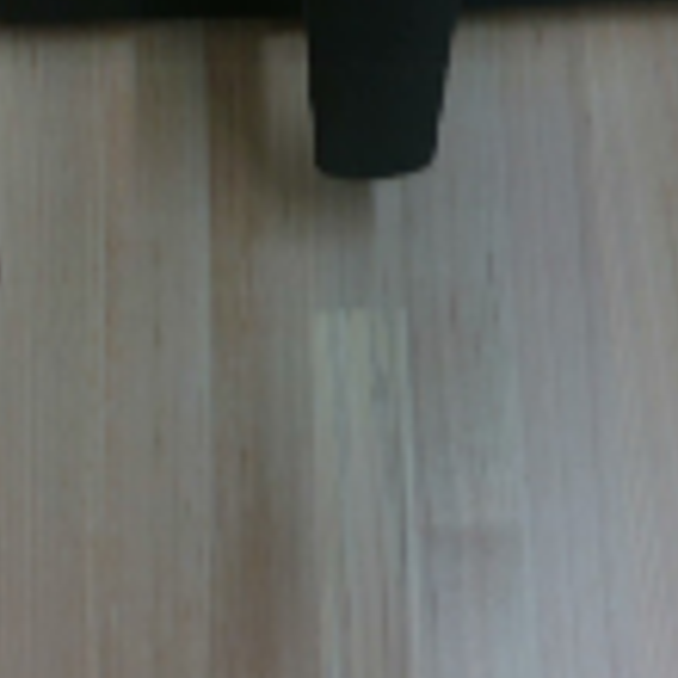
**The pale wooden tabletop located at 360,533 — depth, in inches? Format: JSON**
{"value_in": 9.3}

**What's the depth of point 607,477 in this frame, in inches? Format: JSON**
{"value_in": 9.5}

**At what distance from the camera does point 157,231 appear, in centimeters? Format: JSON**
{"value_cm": 25.3}

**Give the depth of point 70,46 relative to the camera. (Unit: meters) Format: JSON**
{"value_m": 0.263}

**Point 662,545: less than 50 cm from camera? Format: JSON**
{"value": true}

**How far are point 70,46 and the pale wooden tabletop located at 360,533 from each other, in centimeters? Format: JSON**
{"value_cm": 15.7}

